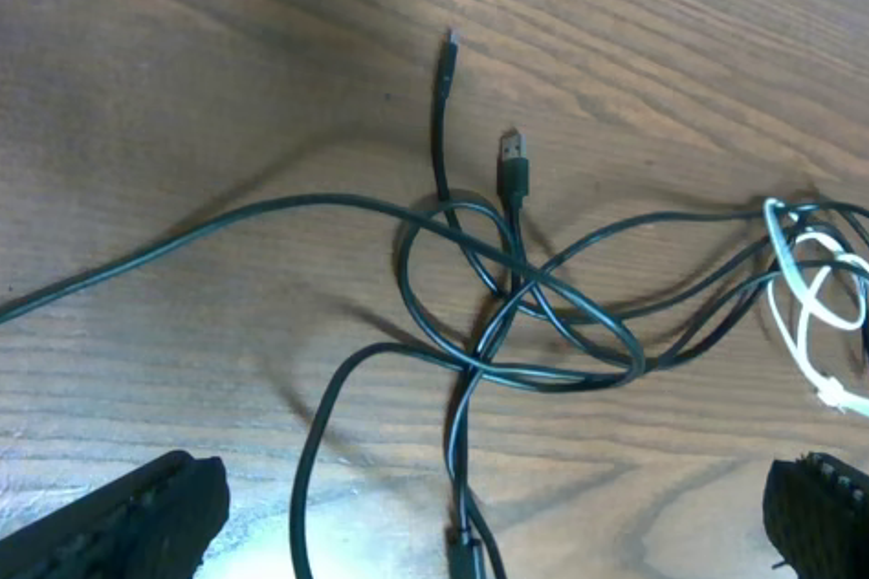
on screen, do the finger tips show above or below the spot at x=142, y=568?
above
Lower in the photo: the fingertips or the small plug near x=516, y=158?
the fingertips
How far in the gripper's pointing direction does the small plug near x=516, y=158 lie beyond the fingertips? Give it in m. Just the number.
0.216
